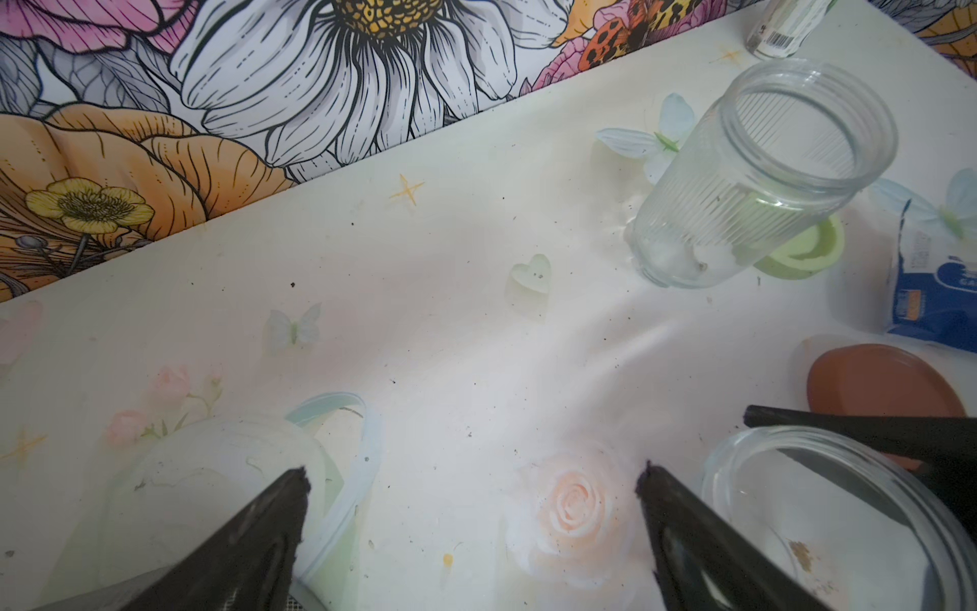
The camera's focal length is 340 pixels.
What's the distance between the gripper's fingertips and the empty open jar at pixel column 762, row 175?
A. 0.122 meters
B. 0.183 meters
B.
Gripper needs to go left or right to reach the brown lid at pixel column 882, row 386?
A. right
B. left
A.
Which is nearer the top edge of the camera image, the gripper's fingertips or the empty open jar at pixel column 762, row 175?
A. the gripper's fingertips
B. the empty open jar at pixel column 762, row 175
B.
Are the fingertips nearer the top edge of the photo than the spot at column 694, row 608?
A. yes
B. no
A.
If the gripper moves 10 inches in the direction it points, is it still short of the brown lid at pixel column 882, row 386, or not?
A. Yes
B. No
B.
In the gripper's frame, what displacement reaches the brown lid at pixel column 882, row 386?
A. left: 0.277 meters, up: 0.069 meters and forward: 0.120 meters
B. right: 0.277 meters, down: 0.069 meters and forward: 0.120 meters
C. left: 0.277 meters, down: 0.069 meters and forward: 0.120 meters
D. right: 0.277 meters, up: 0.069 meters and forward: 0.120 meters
B.
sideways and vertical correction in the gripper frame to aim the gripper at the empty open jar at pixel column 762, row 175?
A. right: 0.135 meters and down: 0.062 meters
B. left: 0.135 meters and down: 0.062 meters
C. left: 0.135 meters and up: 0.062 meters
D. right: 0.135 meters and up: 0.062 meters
D.
